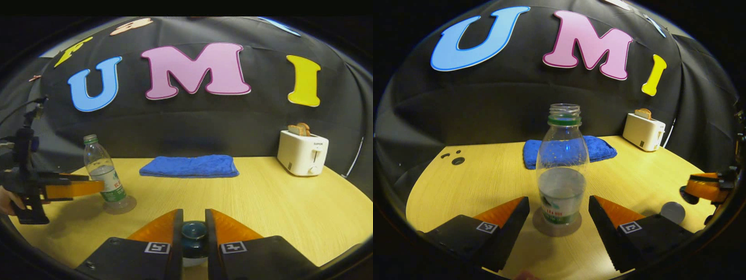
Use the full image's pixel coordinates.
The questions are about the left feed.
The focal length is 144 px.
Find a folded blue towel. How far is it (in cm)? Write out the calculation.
Pixel: (189, 167)
Opposite edges: (141, 168), (234, 165)
Size in the image = √((234 − 141)² + (168 − 165)²) = 93 px
True size ≈ 35.7 cm
Depth = focal length × true size / size in the image = 144 × 35.7 / 93 = 55.3 cm
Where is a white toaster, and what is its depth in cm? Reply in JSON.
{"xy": [302, 153], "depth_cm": 37.2}
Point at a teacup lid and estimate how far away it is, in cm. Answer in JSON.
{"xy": [194, 232], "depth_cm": 10.3}
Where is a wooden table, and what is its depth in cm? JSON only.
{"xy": [265, 204], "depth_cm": 31.6}
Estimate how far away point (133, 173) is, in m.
0.541
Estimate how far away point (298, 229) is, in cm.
20.4
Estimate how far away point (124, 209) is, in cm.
32.8
